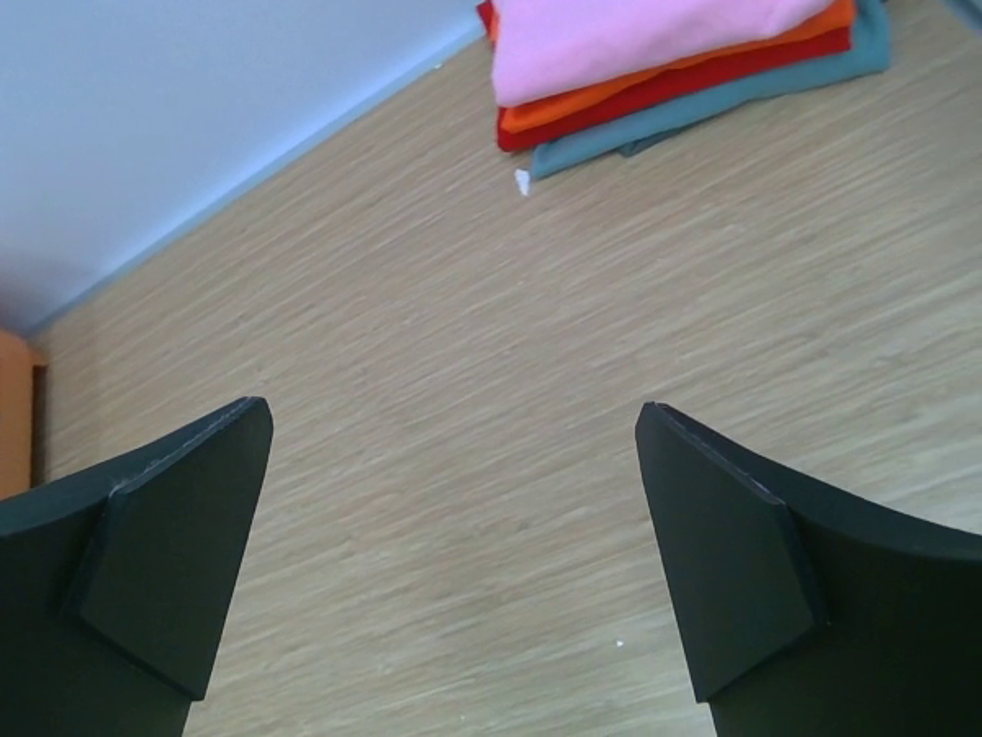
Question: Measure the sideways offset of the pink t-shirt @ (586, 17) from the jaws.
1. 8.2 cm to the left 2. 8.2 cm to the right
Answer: 2

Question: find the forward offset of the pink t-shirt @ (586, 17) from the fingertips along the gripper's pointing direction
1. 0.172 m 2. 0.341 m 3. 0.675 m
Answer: 2

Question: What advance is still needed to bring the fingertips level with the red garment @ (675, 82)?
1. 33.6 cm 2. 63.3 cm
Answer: 1

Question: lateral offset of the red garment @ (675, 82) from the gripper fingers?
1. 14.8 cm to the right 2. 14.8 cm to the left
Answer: 1

